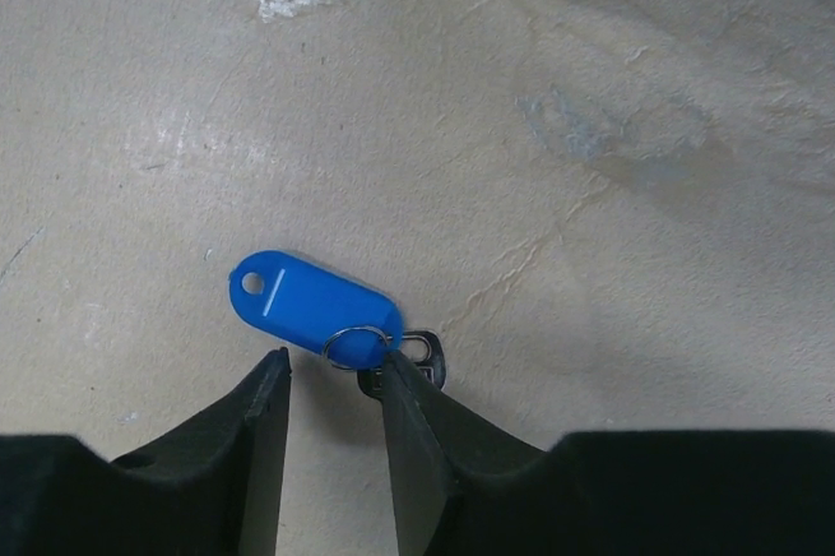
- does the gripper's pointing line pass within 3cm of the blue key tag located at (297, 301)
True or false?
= true
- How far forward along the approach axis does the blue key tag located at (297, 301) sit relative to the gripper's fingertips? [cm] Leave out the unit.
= 1.1
